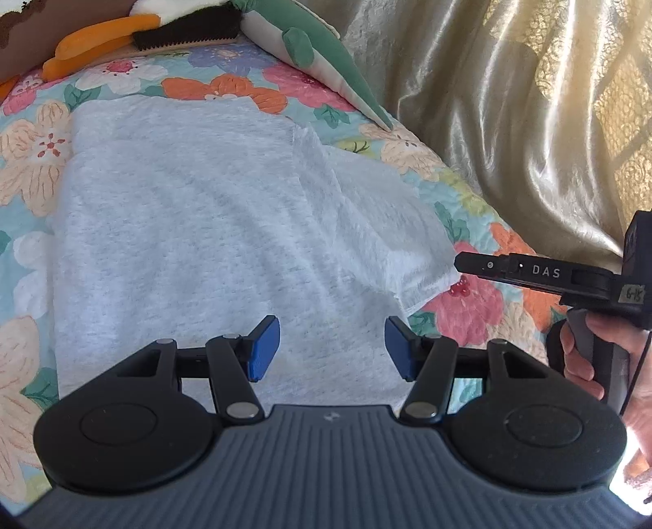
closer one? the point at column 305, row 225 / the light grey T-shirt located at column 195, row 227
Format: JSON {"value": "light grey T-shirt located at column 195, row 227"}
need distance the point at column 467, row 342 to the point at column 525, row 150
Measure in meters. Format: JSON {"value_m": 0.424}
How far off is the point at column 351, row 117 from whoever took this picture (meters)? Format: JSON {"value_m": 0.417}
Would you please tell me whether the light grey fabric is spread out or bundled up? The light grey fabric is spread out mostly flat, with some wrinkles.
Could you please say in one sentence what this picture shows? The picture shows a black gripper with blue fingertips facing a light grey cloth laid on a floral-patterned cover, while a hand holds a second black device on the right.
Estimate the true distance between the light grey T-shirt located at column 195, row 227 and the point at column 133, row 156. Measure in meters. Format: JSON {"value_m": 0.098}
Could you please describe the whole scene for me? A light grey piece of fabric, possibly a garment, lies on a bed or similar soft surface with a colourful floral cover. Some plush-looking items rest at the far end, and a shiny gold-toned curtain hangs on the right. A black gripper with blue-tipped fingers fills the foreground, and a hand holds another black device marked "DAS" at the right.
